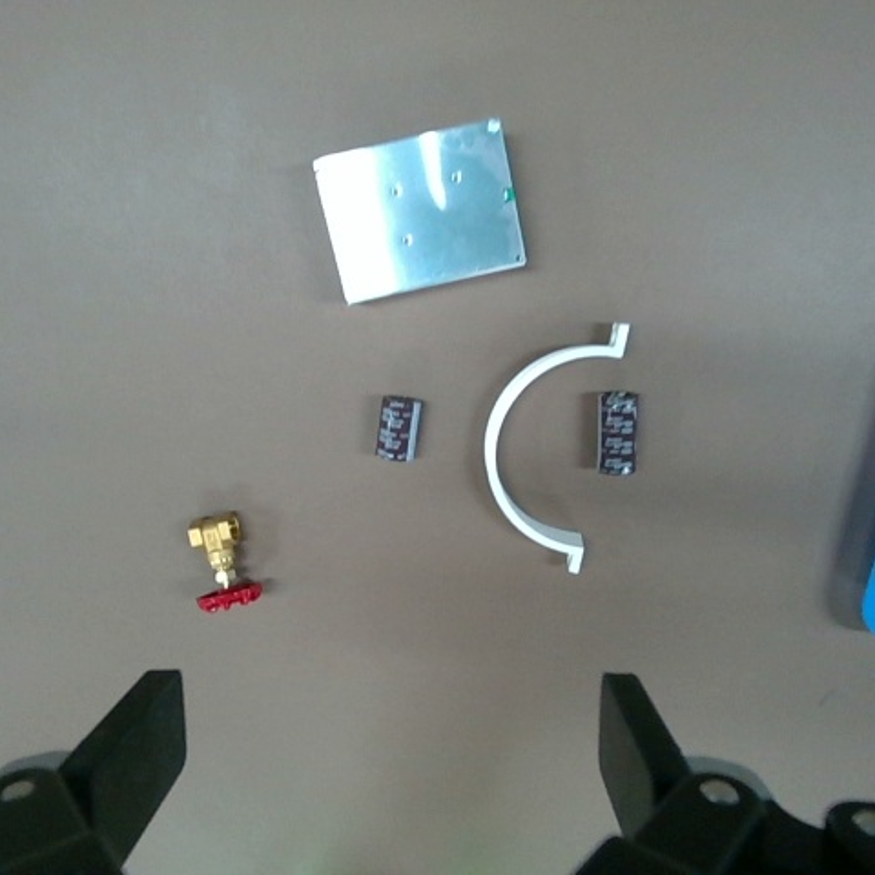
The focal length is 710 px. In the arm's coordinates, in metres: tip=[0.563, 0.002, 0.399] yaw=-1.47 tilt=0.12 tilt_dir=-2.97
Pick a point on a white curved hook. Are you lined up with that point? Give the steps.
White curved hook: at (566, 542)
Spot straight below the gripper: (418, 423)
Gap right in the picture ≈ 0.116 m
Gap up in the picture ≈ -0.099 m
Picture right, in the arm's axes = (cos(yaw), sin(yaw)) = (cos(-1.47), sin(-1.47)) = (0.101, -0.995)
Picture up, in the arm's axes = (-sin(yaw), cos(yaw)) = (0.995, 0.101)
Move = gap right × picture right + gap up × picture up = 0.116 × (0.101, -0.995) + (-0.099) × (0.995, 0.101) = (-0.087, -0.125) m
Goal = tip + move = (0.563, 0.002) + (-0.087, -0.125) = (0.476, -0.123) m
Distance to move = √((-0.087)² + (-0.125)²) = 0.152 m
Lined up (within 0.02 m)? 0.152 ≥ 0.02, so no
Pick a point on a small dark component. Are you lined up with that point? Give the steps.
Small dark component: at (400, 411)
Spot straight below the gripper: (418, 423)
Gap right in the picture ≈ -0.013 m
Gap up in the picture ≈ 0.010 m
Picture right, in the arm's axes = (cos(yaw), sin(yaw)) = (cos(-1.47), sin(-1.47)) = (0.101, -0.995)
Picture up, in the arm's axes = (-sin(yaw), cos(yaw)) = (0.995, 0.101)
Move = gap right × picture right + gap up × picture up = -0.013 × (0.101, -0.995) + 0.010 × (0.995, 0.101) = (0.009, 0.014) m
Goal = tip + move = (0.563, 0.002) + (0.009, 0.014) = (0.572, 0.016) m
Distance to move = √(0.009² + 0.014²) = 0.017 m
Lined up (within 0.02 m)? 0.017 < 0.02, so yes
